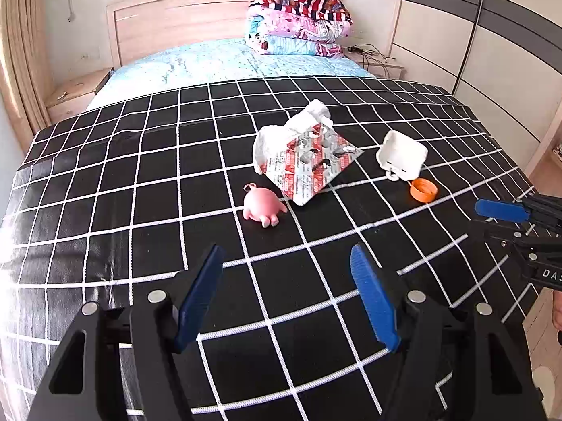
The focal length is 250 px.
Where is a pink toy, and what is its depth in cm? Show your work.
Position in the image: (263, 205)
Edges: (244, 198), (279, 214)
Apparent size = sqrt((279 - 244)^2 + (214 - 198)^2) = 38 px
Physical size ≈ 3.2 cm
Depth = focal length * physical size / apparent size = 250 * 3.2 / 38 = 21.1 cm
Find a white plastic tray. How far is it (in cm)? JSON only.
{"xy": [402, 154], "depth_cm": 28.1}
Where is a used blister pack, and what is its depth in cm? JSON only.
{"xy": [309, 164], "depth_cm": 23.7}
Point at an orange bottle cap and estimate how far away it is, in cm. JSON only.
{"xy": [423, 189], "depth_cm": 24.0}
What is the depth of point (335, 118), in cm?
33.3
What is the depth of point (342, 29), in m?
1.384
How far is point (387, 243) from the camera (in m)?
0.199
